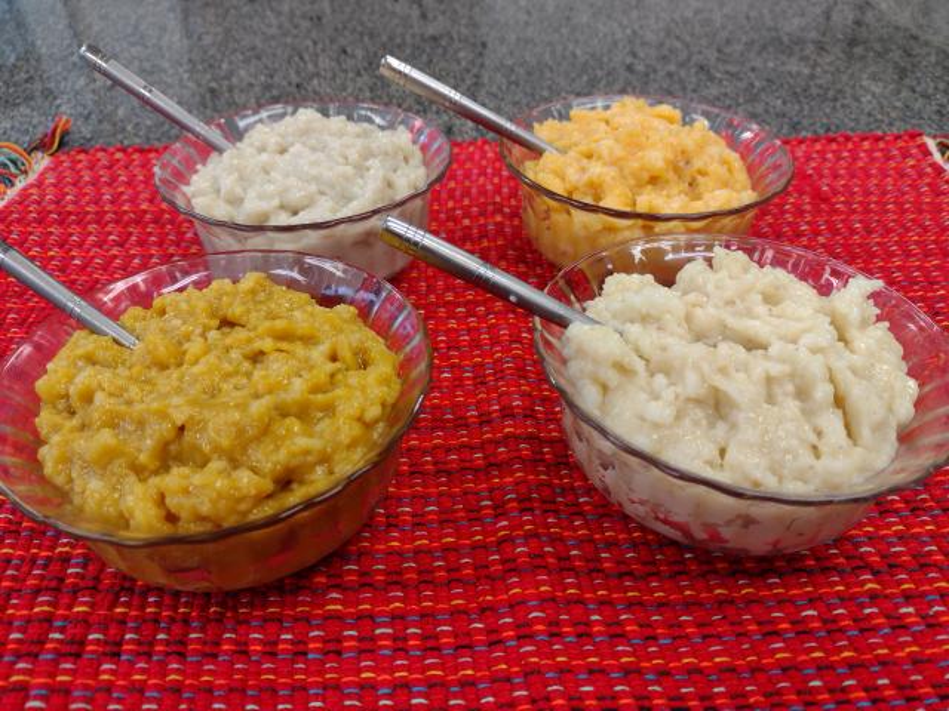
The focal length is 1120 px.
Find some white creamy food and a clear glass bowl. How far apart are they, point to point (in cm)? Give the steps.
White creamy food: at (745, 374), depth ≈ 33.8 cm
Clear glass bowl: at (309, 236), depth ≈ 42.4 cm
Difference in the image plane ≈ 15.3 cm
Depth difference = 42.4 − 33.8 = 8.6 cm
Distance = √(difference in the image plane² + depth difference²) = √(15.3² + 8.6²) = 17.6 cm
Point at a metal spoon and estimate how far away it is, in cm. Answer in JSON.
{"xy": [478, 273], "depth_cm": 36.5}
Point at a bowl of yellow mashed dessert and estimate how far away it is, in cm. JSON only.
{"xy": [641, 172], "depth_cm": 44.4}
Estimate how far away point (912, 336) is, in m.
0.371
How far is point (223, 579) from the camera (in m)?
0.325
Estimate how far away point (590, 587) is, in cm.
34.6
